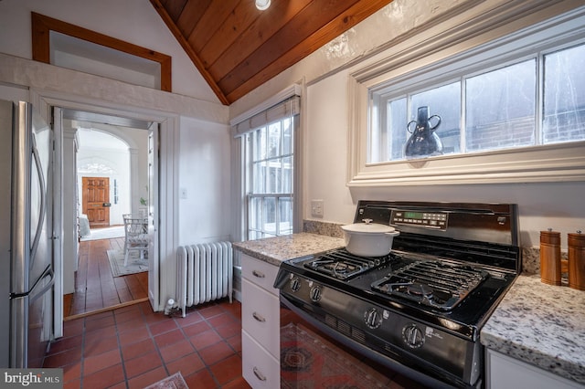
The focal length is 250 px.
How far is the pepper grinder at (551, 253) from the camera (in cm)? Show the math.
Edge pixels: (550, 228), (549, 284)
Actual span: about 18.6 cm
Span in pixels = sqrt((550 - 549)^2 + (284 - 228)^2) = 56 px
Distance from the camera = focal length * actual span / span in pixels = 250 * 18.6 / 56 = 83.0 cm
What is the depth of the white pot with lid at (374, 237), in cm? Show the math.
Edge pixels: (343, 233), (399, 233)
Actual span: about 25.4 cm
Span in pixels = 399 - 343 = 56 px
Distance from the camera = focal length * actual span / span in pixels = 250 * 25.4 / 56 = 113.4 cm
